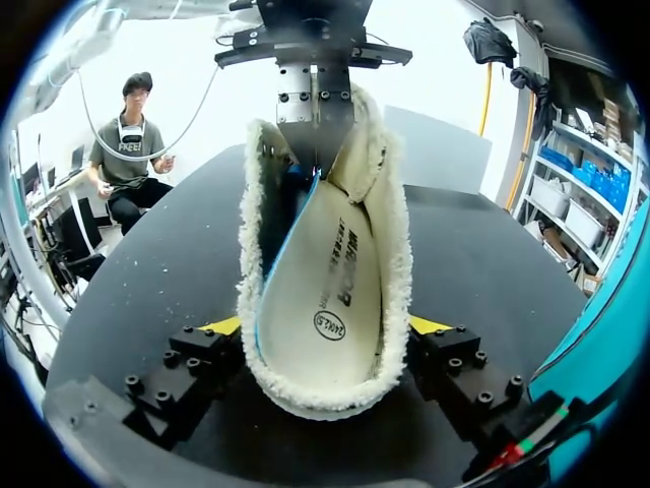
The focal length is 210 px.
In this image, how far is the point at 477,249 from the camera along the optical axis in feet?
0.710

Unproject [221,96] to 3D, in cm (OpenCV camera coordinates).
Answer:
(-72.7, -101.1, 109.5)

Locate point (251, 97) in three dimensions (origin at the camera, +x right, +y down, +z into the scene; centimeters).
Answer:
(-51.0, -98.0, 113.9)

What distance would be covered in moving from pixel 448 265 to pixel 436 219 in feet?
0.344

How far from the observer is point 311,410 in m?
0.056

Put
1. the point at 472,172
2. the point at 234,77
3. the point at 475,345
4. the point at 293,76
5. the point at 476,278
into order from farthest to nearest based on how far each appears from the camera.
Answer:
the point at 234,77
the point at 472,172
the point at 476,278
the point at 293,76
the point at 475,345

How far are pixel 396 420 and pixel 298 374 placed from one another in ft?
0.204

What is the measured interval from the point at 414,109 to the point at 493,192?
1155 mm

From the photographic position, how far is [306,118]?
0.116 m

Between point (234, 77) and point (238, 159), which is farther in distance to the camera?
point (234, 77)

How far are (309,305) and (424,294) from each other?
0.350ft

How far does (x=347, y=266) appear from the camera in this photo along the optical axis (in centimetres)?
10.8

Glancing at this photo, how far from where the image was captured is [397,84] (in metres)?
1.166

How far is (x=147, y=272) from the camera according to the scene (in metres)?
0.136

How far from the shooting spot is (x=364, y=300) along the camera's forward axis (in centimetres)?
10.1

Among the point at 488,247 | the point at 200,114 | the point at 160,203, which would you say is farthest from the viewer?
the point at 200,114

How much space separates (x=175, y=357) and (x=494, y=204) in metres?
0.566

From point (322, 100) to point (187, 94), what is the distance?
64.87 inches

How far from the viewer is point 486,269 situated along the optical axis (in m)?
0.184

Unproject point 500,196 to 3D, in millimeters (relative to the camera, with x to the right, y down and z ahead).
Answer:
(1698, -445, 1551)

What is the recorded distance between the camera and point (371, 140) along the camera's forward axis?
0.113m

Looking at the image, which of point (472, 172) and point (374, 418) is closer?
point (374, 418)

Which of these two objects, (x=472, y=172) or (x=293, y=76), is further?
(x=472, y=172)
